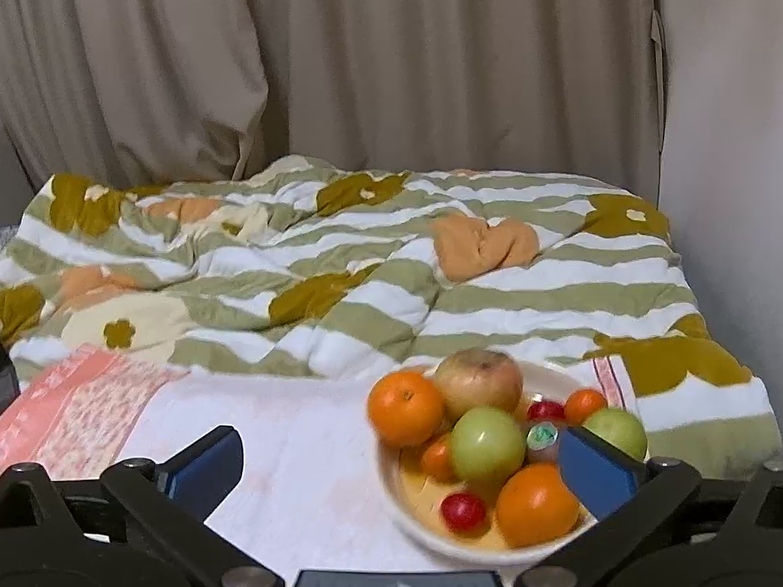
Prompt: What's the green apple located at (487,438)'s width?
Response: 5.4 centimetres

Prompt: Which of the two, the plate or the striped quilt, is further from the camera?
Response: The striped quilt, by depth.

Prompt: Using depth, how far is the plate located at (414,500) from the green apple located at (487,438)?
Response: About 8.2 centimetres apart.

